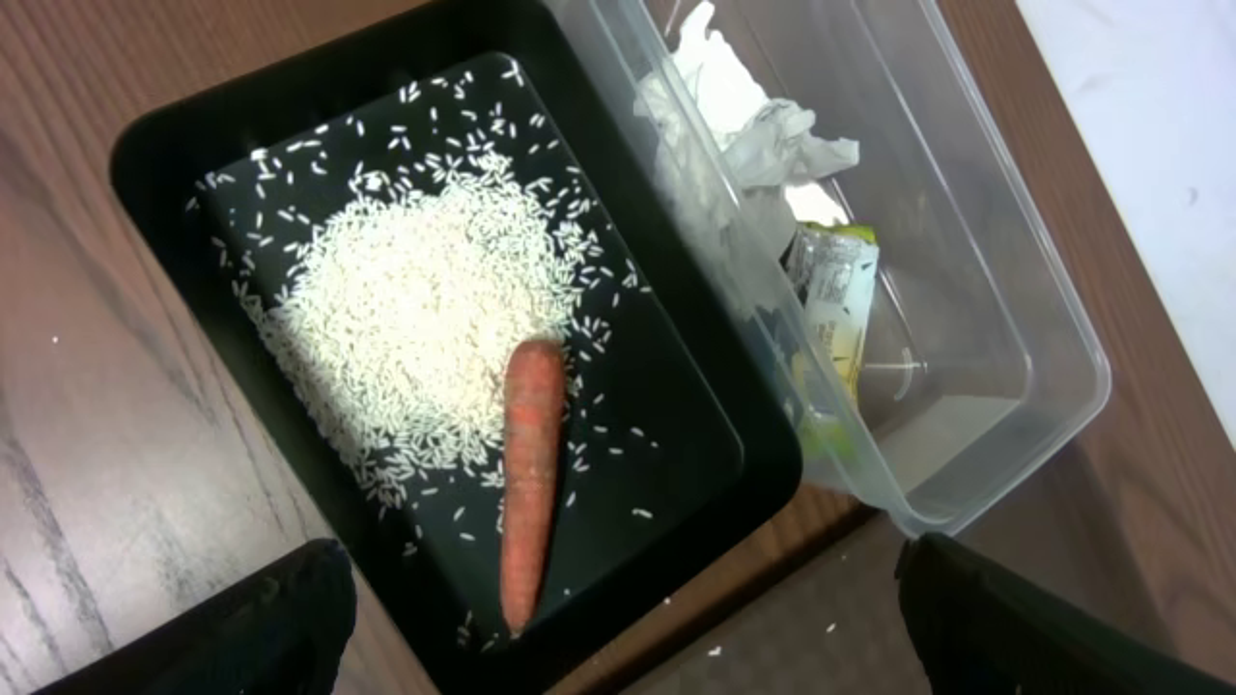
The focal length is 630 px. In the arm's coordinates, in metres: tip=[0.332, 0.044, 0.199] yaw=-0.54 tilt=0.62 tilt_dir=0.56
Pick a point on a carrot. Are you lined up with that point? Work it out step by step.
Carrot: at (533, 394)
Where the gripper would land if it went straight down: (483, 459)
Offset right in the picture ≈ 0.018 m
Offset up in the picture ≈ 0.030 m
Picture right, in the arm's axes = (cos(yaw), sin(yaw)) = (cos(-0.54), sin(-0.54)) = (0.858, -0.514)
Picture up, in the arm's axes = (-sin(yaw), cos(yaw)) = (0.514, 0.858)
Move = offset right * picture right + offset up * picture up = 0.018 * (0.858, -0.514) + 0.030 * (0.514, 0.858) = (0.031, 0.016) m
Goal = tip + move = (0.332, 0.044) + (0.031, 0.016) = (0.363, 0.060) m
Distance to move = sqrt(0.031^2 + 0.016^2) = 0.035 m
Lined up (within 0.02 m)? 0.035 >= 0.02, so no
